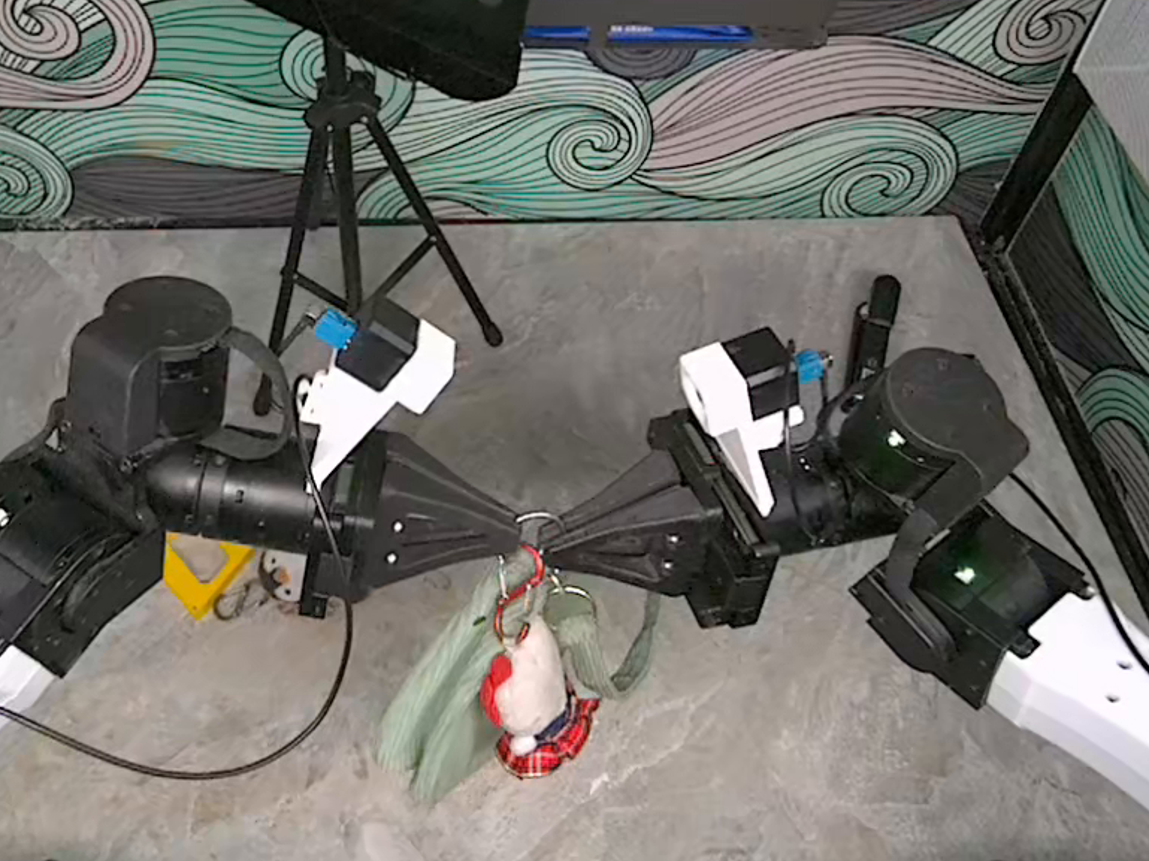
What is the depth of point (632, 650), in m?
0.712
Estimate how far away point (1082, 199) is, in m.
1.123
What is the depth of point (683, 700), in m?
0.887
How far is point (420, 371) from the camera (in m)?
0.483
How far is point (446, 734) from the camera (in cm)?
55.8
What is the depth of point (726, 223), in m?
1.257
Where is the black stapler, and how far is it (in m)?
(876, 317), 1.104 m
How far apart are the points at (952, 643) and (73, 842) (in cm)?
64.4
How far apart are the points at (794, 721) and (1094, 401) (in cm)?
51.0
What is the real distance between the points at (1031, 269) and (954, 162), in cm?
15.3
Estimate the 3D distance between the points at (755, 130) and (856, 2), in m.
0.173
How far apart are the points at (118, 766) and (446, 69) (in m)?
0.484
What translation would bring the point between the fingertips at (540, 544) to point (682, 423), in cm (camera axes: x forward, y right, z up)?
2.4, 7.8, 5.9
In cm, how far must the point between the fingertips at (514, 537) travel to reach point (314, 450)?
11.0
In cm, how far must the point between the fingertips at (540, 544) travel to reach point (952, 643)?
20.3
